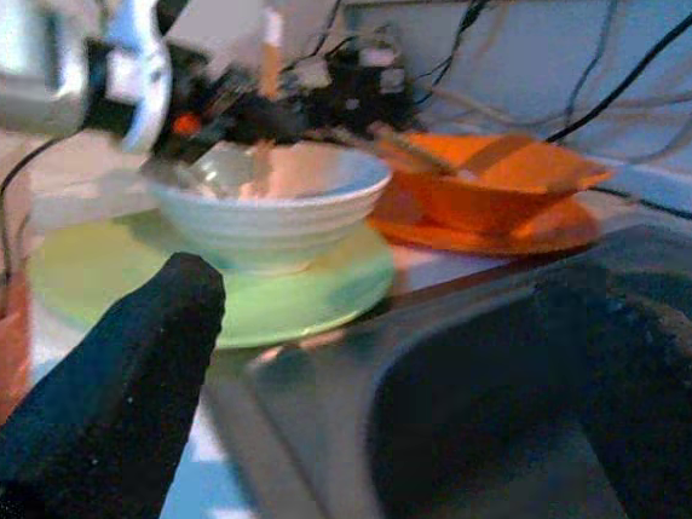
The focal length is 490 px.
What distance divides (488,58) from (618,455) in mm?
623

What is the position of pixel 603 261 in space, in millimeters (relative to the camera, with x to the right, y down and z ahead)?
(202, 2, 375)

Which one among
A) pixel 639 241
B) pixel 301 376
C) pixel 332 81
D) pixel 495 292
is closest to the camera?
pixel 301 376

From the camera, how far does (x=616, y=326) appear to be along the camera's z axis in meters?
0.077

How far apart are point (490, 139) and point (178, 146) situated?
326mm

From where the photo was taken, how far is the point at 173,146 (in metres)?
0.270

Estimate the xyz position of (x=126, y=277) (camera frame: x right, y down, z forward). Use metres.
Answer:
(-0.138, 0.011, 0.306)

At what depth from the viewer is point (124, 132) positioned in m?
0.255

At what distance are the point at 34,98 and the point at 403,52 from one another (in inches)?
25.65

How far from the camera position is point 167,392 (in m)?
0.072

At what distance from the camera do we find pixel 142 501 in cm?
6.8

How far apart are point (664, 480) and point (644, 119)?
19.56 inches

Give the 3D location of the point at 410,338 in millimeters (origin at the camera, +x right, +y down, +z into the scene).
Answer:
(37, 44, 276)

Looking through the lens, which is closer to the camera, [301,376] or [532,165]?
[301,376]

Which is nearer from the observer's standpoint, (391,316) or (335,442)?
(335,442)

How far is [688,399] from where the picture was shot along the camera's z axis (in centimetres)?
6.4

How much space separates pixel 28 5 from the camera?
0.700 ft

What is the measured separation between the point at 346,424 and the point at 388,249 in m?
0.156

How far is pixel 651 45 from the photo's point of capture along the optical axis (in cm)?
43.3

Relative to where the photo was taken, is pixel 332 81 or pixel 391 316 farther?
pixel 332 81

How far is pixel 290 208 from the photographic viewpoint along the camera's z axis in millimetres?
250

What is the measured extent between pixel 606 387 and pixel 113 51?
10.09 inches

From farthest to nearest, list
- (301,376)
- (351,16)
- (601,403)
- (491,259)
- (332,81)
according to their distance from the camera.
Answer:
1. (351,16)
2. (332,81)
3. (491,259)
4. (301,376)
5. (601,403)
